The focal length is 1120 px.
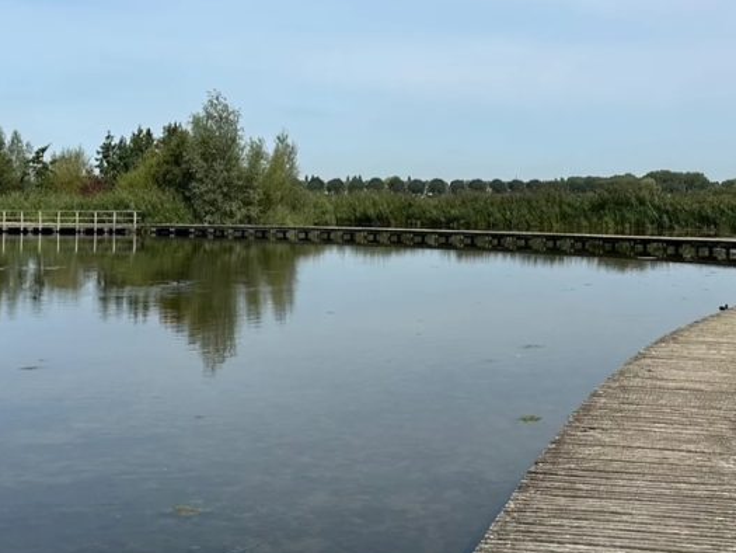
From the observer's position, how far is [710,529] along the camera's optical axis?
576 cm

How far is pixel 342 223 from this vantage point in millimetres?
45668

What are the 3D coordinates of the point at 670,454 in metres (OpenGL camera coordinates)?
(1.97, -1.15, -7.22)

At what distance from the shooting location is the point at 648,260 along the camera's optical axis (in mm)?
29988

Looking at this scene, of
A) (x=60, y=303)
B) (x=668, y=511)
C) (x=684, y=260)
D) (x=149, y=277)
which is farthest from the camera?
(x=684, y=260)

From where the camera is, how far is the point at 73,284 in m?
23.3

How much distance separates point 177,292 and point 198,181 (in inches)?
1137

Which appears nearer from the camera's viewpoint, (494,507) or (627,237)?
(494,507)

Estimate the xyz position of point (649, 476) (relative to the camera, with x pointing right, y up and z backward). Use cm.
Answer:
(171, -121, -673)

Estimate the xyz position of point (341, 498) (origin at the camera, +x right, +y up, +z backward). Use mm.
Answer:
(-175, -1511, -7748)

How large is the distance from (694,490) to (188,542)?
3.02 m

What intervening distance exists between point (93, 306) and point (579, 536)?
1452 centimetres

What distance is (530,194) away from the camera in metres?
41.7

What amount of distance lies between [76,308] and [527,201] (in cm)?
2461

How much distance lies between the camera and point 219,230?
43986 millimetres

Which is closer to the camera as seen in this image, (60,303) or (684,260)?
(60,303)

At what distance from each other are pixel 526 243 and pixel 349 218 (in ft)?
37.3

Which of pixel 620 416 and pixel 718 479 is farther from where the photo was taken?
pixel 620 416

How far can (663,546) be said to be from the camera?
5532 millimetres

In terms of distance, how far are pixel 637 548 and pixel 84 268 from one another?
2360 centimetres

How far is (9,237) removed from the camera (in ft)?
144

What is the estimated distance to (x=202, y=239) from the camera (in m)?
43.2

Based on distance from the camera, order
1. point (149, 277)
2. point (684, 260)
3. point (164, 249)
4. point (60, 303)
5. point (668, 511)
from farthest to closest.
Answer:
1. point (164, 249)
2. point (684, 260)
3. point (149, 277)
4. point (60, 303)
5. point (668, 511)
